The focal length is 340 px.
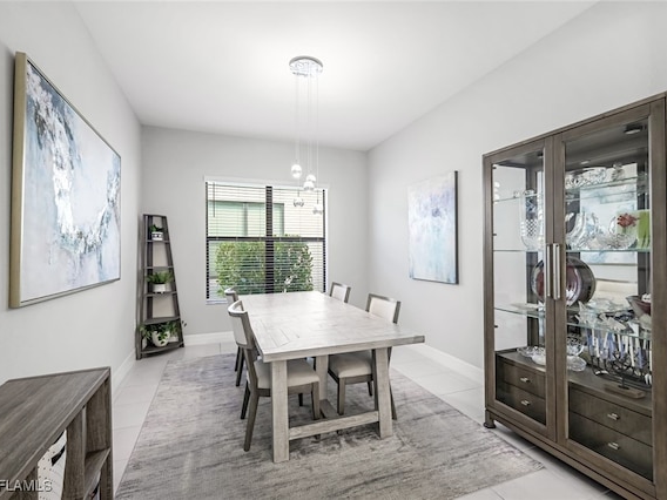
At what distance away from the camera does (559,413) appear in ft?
6.25

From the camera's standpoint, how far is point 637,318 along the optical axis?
1.68m

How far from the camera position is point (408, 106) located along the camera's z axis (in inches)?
152

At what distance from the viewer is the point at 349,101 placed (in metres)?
3.72

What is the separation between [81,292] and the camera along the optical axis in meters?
2.42

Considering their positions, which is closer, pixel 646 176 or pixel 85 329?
pixel 646 176

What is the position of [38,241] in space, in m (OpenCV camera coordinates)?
(-1.47, -0.04, 1.77)

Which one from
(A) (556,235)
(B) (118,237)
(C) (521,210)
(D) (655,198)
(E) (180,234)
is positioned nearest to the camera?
(D) (655,198)

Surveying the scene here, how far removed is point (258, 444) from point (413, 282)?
2722mm

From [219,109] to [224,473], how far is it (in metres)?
3.58

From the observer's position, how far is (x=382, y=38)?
8.45ft

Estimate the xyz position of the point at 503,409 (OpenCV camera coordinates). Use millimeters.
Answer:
(1158, 1083, 2298)

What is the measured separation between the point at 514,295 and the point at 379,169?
3.36 metres

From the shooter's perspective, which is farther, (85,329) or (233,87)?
(233,87)

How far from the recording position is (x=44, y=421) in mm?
1133

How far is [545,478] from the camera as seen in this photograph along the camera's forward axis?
1858mm

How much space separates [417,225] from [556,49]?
2185 mm

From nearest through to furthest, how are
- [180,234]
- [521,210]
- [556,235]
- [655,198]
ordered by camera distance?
[655,198], [556,235], [521,210], [180,234]

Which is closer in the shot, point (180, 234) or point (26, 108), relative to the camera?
point (26, 108)

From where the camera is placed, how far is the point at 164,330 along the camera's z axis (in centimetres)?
440

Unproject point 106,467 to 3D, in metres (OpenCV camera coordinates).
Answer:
(-1.01, 0.98, 1.58)

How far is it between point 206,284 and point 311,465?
3.39 meters

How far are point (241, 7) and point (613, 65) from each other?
95.3 inches
